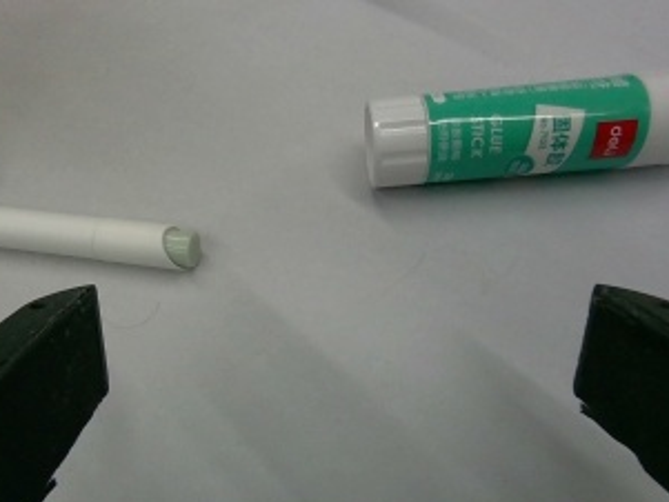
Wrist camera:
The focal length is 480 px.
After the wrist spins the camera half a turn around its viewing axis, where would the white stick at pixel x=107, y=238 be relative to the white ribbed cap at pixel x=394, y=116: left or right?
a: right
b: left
a

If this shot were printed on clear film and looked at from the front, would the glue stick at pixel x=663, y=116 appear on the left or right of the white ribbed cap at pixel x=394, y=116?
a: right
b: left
a

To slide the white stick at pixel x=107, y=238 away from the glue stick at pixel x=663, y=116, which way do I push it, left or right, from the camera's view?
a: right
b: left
b

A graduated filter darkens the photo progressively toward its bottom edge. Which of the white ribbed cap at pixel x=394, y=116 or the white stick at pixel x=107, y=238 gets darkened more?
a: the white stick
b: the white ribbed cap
a

